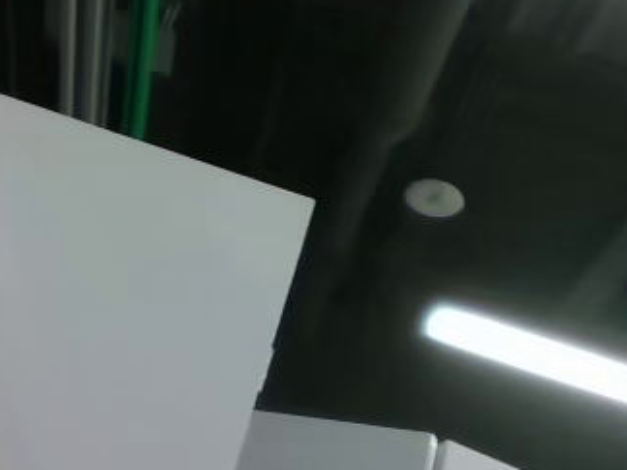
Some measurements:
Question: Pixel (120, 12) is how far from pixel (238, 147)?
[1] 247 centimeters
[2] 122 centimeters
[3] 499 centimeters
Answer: [2]

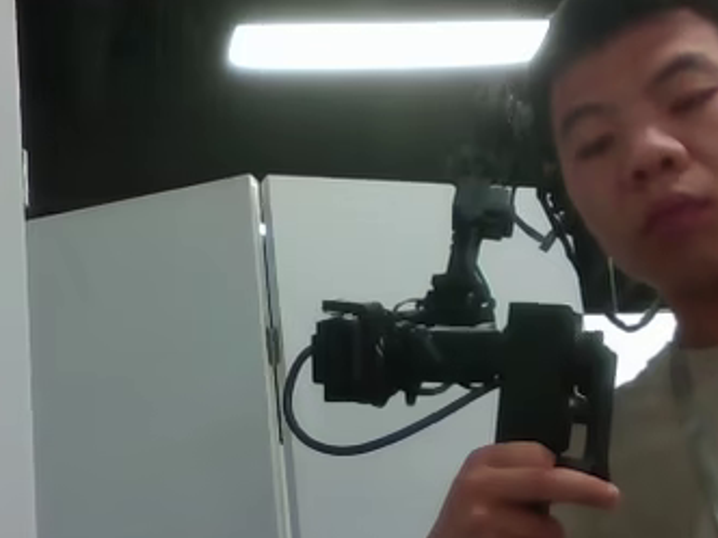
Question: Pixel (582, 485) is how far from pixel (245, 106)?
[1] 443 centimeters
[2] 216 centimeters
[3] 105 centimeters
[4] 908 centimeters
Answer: [1]

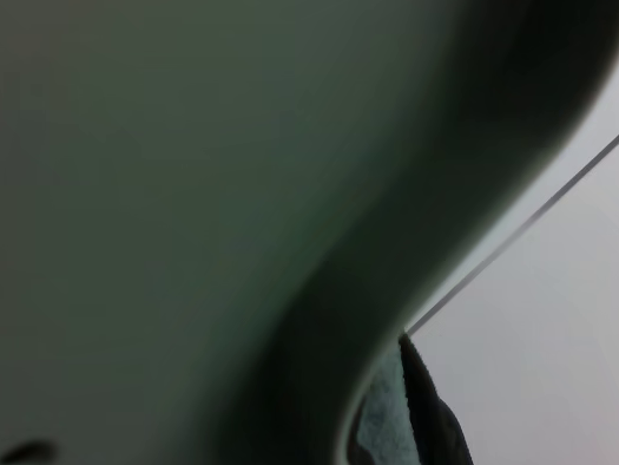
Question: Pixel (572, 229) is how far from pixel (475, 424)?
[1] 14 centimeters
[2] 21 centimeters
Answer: [1]

